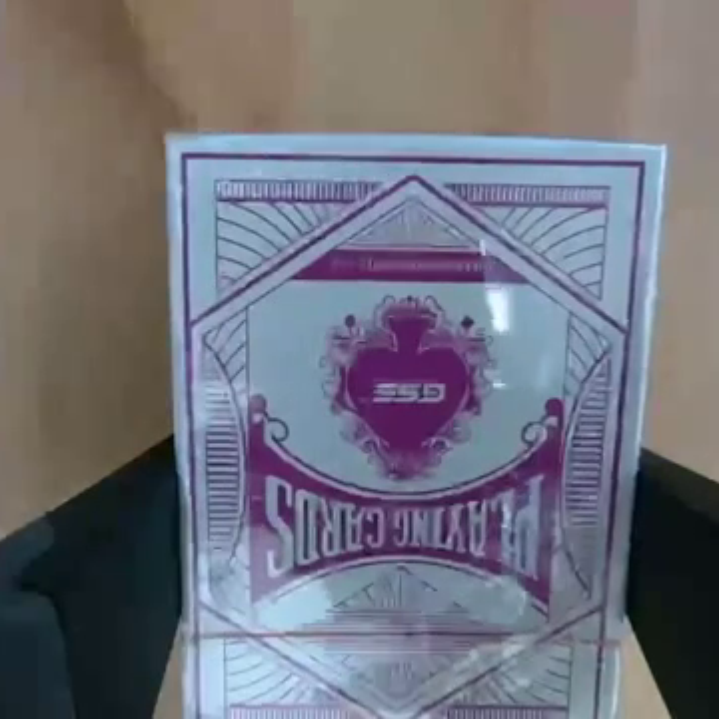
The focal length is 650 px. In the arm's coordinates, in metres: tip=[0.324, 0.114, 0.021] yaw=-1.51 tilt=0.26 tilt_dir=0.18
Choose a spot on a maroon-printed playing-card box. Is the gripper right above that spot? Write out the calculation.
Maroon-printed playing-card box: at (410, 408)
Spot straight below the gripper: (420, 472)
Offset right in the image ≈ -0.003 m
Offset up in the image ≈ 0.014 m
Image right, in the arm's axes = (cos(yaw), sin(yaw)) = (cos(-1.51), sin(-1.51)) = (0.061, -0.998)
Image up, in the arm's axes = (-sin(yaw), cos(yaw)) = (0.998, 0.061)
Move = offset right * image right + offset up * image up = -0.003 * (0.061, -0.998) + 0.014 * (0.998, 0.061) = (0.014, 0.004) m
Goal = tip + move = (0.324, 0.114) + (0.014, 0.004) = (0.338, 0.118) m
Length of the move = sqrt(0.014^2 + 0.004^2) = 0.015 m
Lined up (within 0.02 m)? 0.015 < 0.02, so yes
